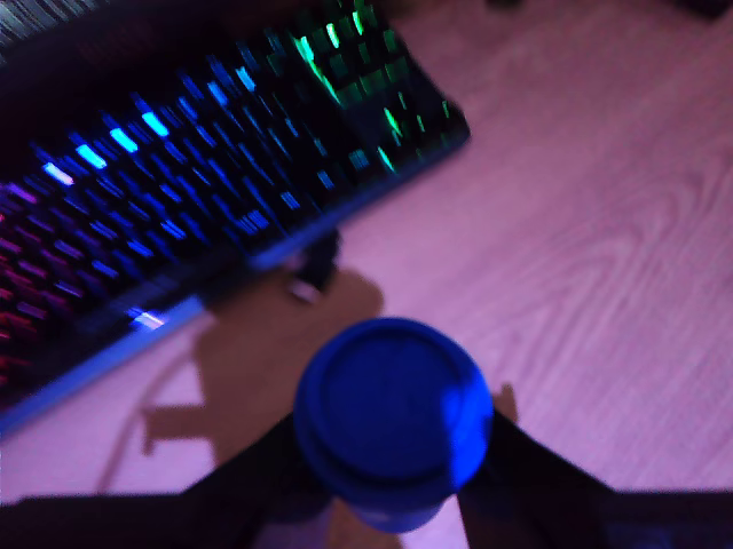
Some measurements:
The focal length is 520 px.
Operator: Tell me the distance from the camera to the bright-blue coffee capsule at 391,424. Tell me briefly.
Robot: Somewhere near 7.5 centimetres.
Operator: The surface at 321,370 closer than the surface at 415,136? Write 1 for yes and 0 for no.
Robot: 1
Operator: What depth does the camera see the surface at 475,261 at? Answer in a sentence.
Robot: I'd say 32.0 centimetres.
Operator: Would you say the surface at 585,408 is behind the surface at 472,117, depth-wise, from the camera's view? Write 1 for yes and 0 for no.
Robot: 0
